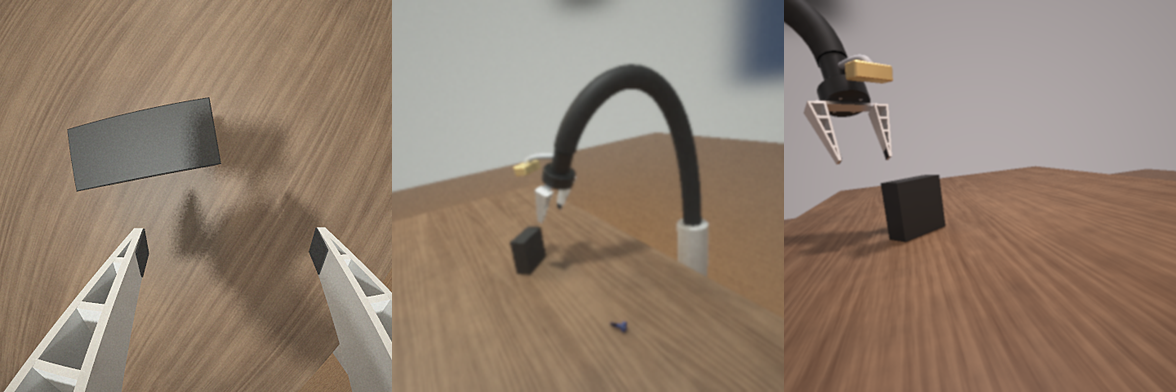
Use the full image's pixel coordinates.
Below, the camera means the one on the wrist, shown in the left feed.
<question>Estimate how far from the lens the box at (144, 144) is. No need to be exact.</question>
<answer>About 16 cm</answer>
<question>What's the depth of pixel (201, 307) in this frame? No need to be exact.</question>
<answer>About 27 cm</answer>
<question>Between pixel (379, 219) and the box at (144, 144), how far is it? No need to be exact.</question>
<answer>About 27 cm</answer>
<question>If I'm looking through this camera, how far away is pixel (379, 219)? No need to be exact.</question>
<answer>About 25 cm</answer>
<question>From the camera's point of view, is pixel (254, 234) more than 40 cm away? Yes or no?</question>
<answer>No</answer>
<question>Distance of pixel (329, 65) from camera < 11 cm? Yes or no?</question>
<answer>No</answer>
